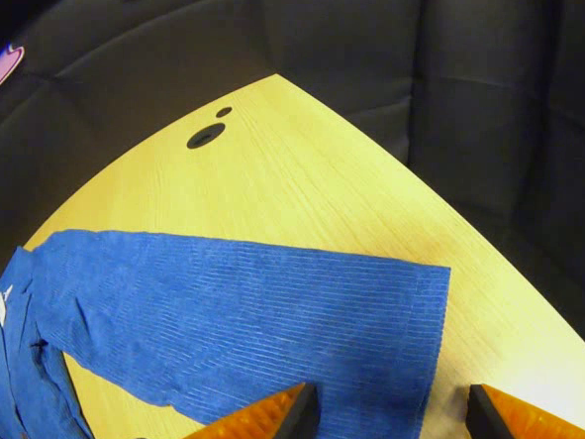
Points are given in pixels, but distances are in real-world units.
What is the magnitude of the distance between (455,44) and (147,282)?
59.7cm

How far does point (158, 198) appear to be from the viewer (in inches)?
12.74

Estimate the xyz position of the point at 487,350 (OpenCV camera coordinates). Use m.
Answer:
(0.092, 0.070, 0.119)

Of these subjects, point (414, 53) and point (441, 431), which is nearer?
point (441, 431)

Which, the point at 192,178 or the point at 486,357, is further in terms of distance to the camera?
the point at 192,178

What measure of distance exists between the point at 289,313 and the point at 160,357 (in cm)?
10.2

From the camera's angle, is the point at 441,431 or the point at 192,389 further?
the point at 192,389

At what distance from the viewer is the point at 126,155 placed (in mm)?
483

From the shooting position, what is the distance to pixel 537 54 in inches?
13.50

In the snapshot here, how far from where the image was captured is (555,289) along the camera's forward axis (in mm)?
490

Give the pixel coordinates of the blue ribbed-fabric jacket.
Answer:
[39,374]

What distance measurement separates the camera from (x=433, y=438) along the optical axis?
0.325ft

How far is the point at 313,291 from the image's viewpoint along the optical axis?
178mm

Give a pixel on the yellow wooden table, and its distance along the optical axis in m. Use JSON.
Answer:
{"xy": [338, 186], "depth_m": 0.236}

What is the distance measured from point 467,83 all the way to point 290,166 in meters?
0.427

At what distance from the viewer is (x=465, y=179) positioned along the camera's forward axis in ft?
1.976

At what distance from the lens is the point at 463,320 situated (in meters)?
0.134

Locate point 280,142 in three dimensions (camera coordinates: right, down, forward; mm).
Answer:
(-15, -88, 313)

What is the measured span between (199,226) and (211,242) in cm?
3.0
